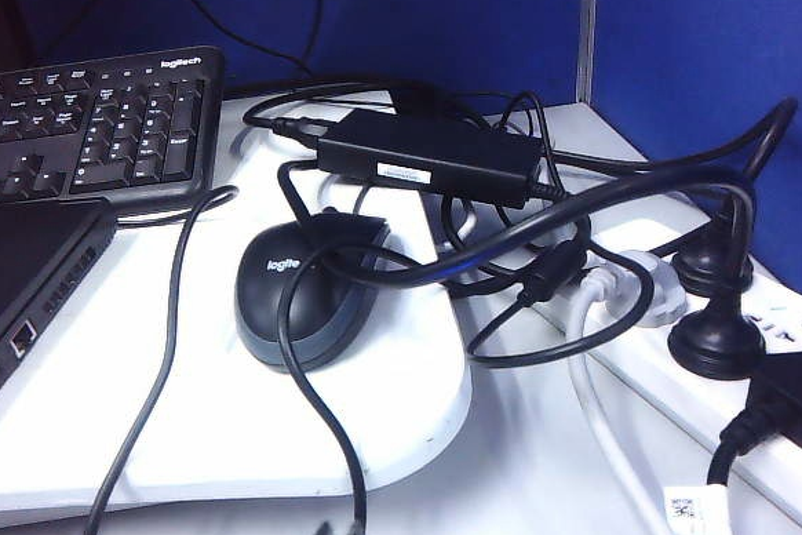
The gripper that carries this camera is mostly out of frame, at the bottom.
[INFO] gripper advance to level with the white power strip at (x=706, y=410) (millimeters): 130
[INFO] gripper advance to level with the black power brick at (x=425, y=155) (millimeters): 291
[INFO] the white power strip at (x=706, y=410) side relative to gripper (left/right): right
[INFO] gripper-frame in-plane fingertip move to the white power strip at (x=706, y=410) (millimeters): right by 130 / down by 93
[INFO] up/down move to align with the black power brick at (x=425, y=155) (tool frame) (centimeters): down by 4
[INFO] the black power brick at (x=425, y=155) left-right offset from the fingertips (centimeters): right by 2
